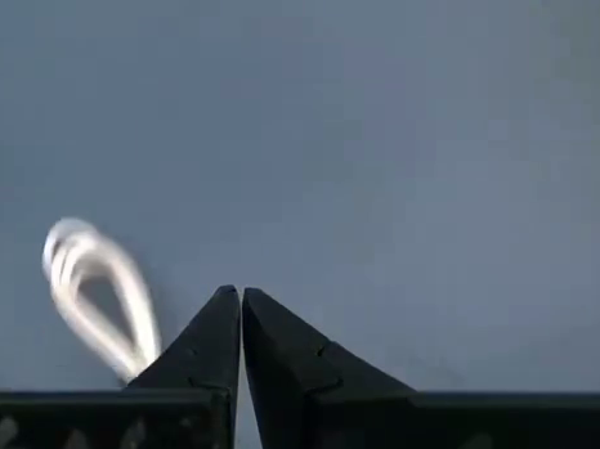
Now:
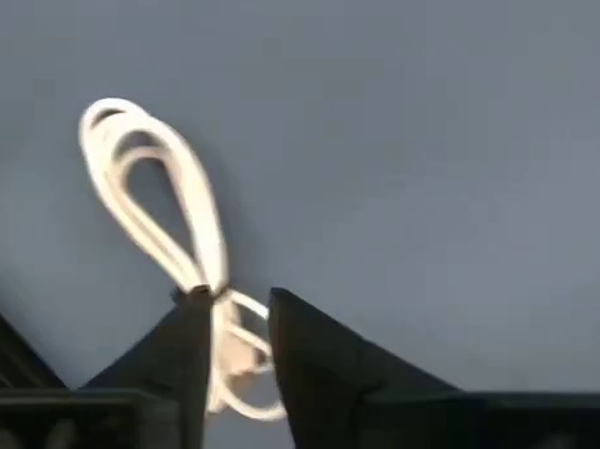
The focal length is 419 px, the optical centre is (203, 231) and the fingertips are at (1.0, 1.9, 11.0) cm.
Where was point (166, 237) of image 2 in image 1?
[111, 332]
